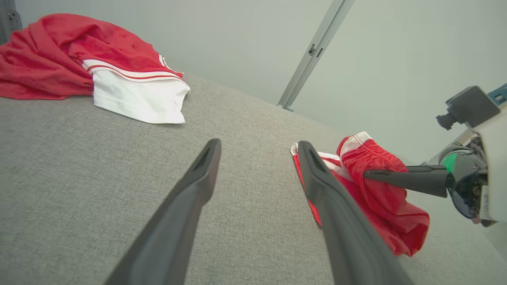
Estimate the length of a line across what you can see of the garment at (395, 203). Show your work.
Real span ~ 15.8 cm
Edge pixels: (344, 138), (424, 241)
Span in the image = sqrt((424 - 344)**2 + (241 - 138)**2) = 130 px
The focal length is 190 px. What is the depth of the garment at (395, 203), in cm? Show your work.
Depth = focal length * real span / span in the image = 190 * 15.8 / 130 = 23.1 cm
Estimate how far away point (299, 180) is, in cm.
27.2
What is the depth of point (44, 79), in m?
0.203
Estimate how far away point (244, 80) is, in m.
0.730
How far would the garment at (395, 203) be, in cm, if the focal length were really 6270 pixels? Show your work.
Depth = focal length * real span / span in the image = 6270 * 15.8 / 130 = 762.0 cm
